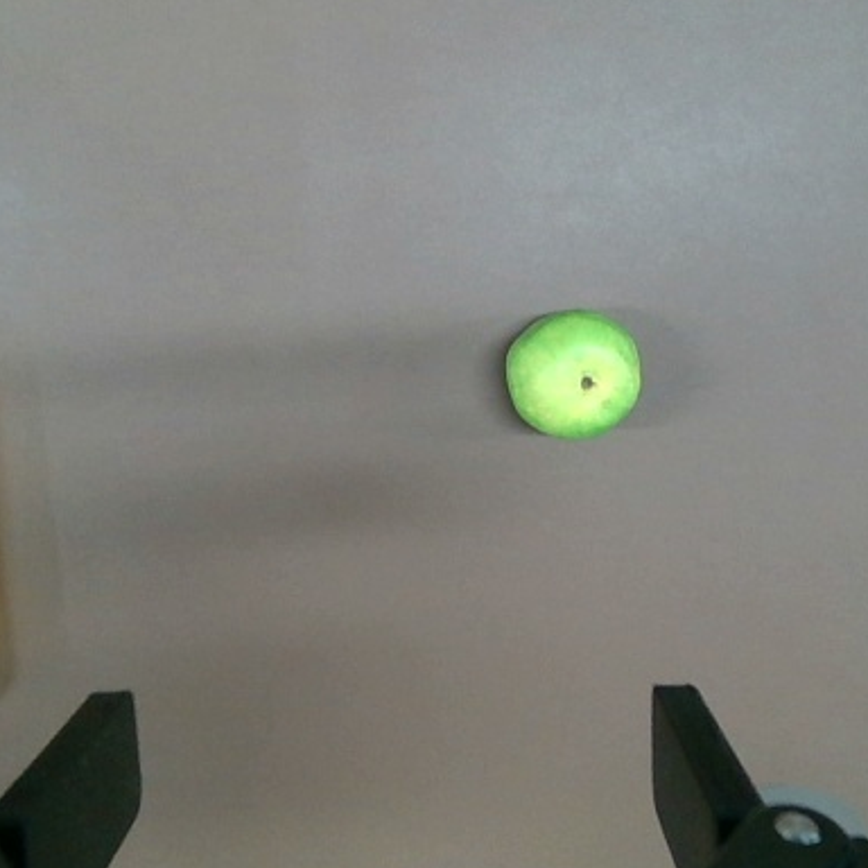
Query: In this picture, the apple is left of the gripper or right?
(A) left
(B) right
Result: (B)
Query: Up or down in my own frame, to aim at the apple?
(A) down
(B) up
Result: (B)
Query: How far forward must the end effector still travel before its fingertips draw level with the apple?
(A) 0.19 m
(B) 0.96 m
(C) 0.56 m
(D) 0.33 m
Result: (D)
